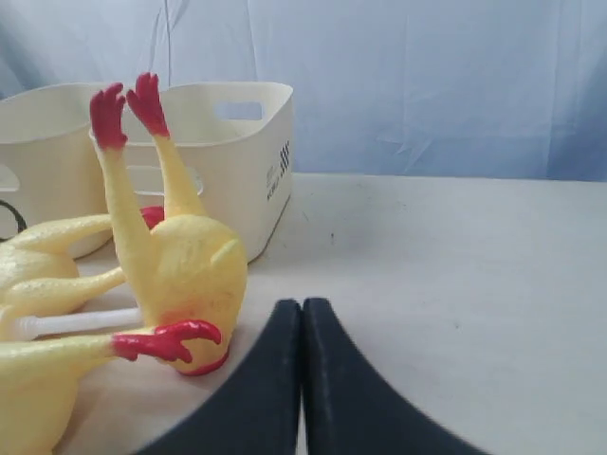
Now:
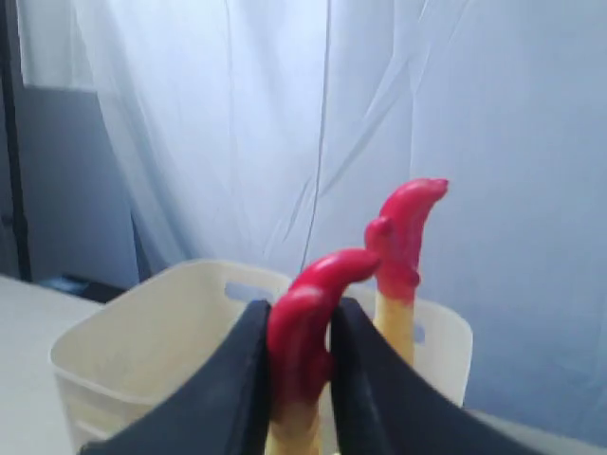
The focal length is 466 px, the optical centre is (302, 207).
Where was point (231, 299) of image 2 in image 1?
hidden
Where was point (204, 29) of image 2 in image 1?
out of view
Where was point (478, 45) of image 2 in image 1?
out of view
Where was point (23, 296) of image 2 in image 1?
out of view
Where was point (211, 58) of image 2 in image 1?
out of view
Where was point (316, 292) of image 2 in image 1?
moved
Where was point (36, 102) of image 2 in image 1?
out of view
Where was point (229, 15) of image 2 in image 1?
out of view
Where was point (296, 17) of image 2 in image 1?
out of view
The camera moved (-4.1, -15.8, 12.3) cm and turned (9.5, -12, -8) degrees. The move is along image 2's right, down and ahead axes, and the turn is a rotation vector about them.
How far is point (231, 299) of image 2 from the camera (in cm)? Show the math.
Same point in image 1: hidden, so can't triangulate
Estimated depth ~ 62.6 cm
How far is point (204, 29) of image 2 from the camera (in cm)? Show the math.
Same point in image 1: out of view, so can't triangulate
Estimated depth ~ 73.6 cm
